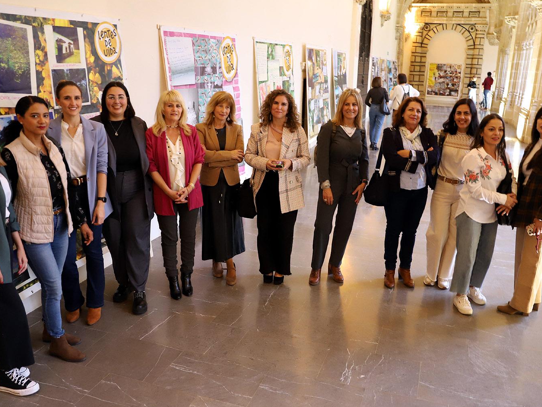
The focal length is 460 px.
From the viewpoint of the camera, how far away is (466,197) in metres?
3.65

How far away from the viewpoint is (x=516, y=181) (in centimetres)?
364

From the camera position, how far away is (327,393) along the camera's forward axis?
2875 millimetres

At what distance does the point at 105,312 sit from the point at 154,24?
9.90ft

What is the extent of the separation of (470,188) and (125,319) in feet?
9.55

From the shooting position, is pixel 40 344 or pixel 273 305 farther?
pixel 273 305

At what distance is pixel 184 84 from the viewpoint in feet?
17.9

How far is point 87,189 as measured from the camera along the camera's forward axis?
323 cm

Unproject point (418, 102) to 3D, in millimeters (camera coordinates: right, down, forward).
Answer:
(1201, -825, 3769)

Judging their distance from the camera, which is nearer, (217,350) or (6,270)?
(6,270)

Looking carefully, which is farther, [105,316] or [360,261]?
[360,261]

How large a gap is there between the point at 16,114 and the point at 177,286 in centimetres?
189

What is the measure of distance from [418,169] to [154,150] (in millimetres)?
2167

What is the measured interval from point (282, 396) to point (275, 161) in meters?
1.79

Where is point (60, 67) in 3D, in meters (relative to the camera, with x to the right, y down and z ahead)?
(-1.71, -1.10, 3.73)

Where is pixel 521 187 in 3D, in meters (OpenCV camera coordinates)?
(1.93, -0.12, 3.57)

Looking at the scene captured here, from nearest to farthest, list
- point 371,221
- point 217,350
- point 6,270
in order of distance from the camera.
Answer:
point 6,270, point 217,350, point 371,221

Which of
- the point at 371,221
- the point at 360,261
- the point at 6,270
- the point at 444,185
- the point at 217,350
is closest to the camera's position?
the point at 6,270

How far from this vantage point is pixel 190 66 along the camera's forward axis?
18.2ft

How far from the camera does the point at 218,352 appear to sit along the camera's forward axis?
3.27 m

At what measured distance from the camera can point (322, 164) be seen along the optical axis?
3.88 meters

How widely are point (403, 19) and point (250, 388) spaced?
25427mm

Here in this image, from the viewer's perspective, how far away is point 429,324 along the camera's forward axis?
3678 mm
